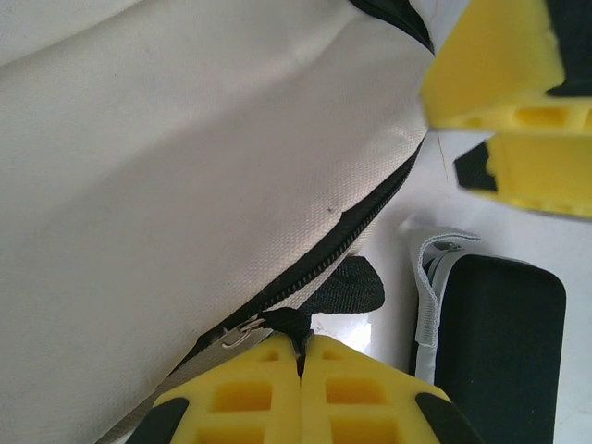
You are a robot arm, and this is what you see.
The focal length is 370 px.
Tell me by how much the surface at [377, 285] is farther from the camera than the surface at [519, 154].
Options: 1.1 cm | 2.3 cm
2.3 cm

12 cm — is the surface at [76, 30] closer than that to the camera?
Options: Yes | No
No

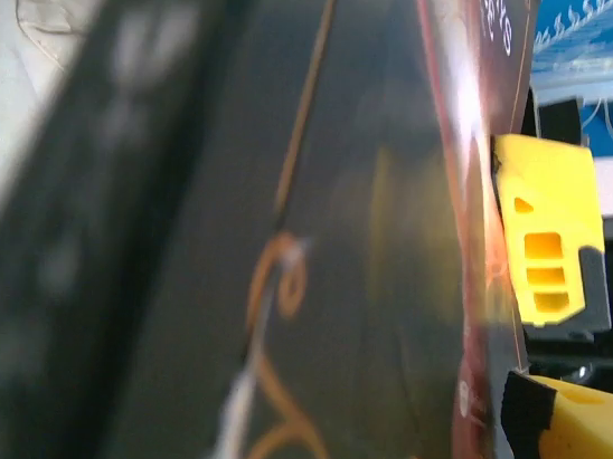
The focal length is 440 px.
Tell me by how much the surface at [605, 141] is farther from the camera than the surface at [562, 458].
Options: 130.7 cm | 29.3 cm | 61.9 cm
61.9 cm

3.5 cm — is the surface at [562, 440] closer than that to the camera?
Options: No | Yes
No

